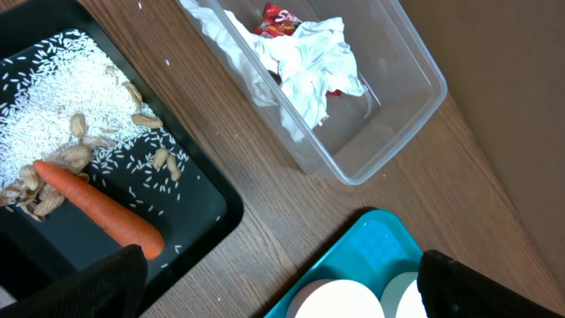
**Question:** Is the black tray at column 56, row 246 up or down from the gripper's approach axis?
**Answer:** Down.

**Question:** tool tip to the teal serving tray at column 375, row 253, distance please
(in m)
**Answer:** 0.338 meters.

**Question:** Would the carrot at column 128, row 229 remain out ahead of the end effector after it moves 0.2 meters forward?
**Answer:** No.

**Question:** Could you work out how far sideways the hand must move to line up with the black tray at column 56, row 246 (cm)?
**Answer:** 21.2 centimeters left.

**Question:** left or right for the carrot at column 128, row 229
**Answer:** Left.

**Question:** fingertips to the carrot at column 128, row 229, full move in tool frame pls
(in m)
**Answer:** 0.144 meters left, 0.101 meters down and 0.138 meters forward.

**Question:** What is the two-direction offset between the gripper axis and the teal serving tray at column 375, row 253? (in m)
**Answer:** 0.127 meters right and 0.216 meters down.

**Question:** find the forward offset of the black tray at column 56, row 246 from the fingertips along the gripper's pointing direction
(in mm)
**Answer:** 131 millimeters.

